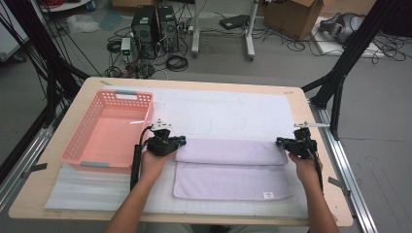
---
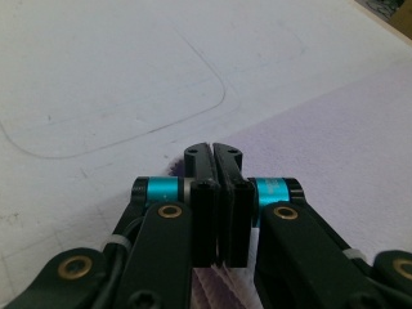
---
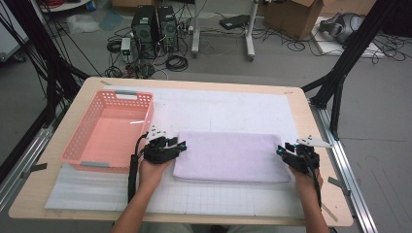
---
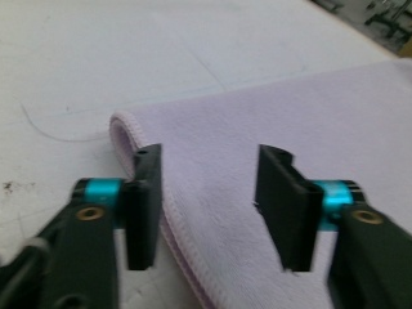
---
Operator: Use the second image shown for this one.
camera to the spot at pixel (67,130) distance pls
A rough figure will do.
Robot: 0.14m, roughly.
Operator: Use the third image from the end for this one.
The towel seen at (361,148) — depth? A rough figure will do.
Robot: 0.22m.
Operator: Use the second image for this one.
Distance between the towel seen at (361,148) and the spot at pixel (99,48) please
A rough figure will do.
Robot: approx 0.20m
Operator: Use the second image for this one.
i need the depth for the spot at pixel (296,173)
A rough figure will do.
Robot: Maybe 0.18m.
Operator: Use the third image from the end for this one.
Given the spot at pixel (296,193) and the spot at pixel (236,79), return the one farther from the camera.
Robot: Looks like the spot at pixel (236,79).
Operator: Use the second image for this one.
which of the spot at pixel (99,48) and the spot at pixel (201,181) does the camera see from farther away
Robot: The spot at pixel (99,48) is further away.
